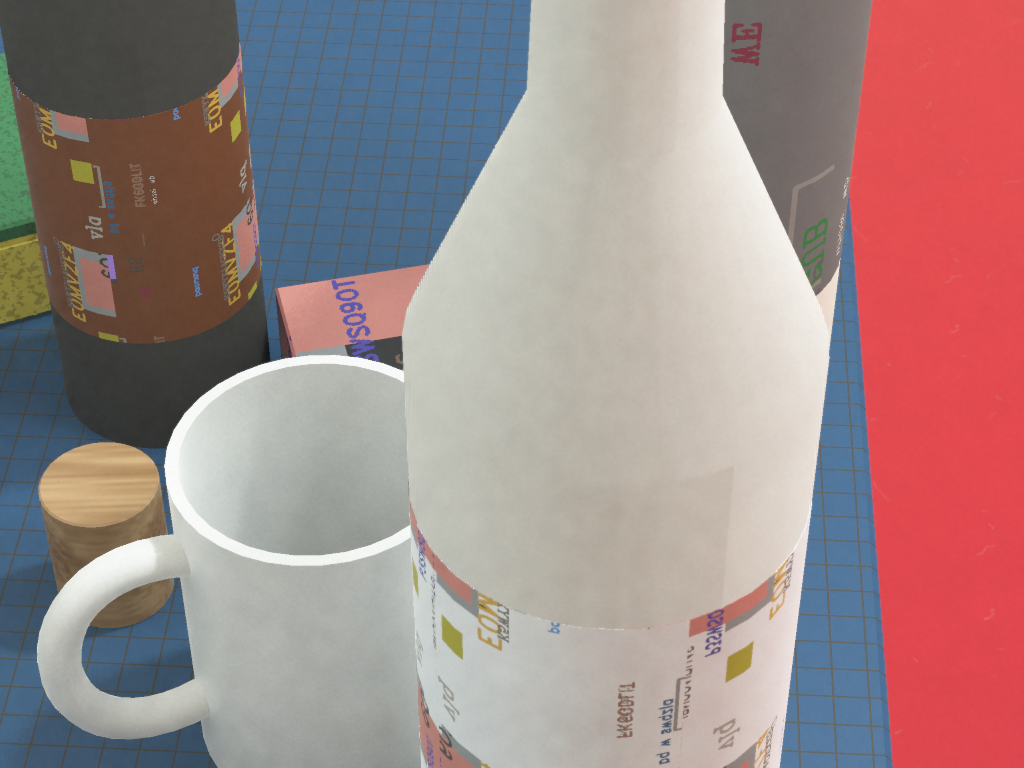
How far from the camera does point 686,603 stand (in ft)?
1.34

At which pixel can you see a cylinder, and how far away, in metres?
(103, 518), 0.583 metres

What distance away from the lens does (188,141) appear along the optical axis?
23.30 inches

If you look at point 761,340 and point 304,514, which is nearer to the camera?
point 761,340

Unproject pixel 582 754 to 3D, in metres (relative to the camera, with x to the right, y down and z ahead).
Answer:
(0.013, 0.069, 0.433)

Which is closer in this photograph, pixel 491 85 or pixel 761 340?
pixel 761 340

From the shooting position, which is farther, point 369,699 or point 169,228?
point 169,228

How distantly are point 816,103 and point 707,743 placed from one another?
21.3 cm

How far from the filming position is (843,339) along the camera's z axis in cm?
69.2

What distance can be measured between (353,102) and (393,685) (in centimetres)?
29.5

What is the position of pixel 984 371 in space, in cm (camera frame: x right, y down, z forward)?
(40.8, -1.1, 200.1)

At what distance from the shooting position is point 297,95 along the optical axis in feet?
2.57

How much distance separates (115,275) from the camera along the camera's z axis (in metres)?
0.61

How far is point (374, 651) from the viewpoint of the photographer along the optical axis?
20.70 inches

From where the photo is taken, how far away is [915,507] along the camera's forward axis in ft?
6.17

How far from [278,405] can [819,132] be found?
6.27 inches

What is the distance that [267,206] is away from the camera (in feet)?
2.42

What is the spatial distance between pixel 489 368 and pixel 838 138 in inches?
9.79
